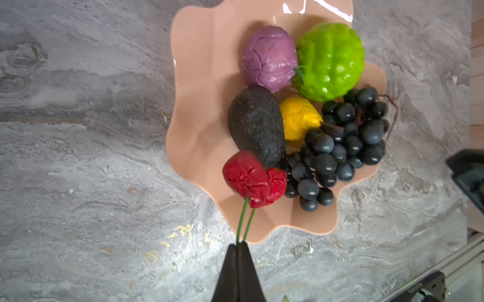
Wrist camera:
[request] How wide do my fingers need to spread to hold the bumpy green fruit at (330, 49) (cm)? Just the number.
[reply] 6.0
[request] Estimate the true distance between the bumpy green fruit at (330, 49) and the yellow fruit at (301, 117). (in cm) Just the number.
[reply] 6.1
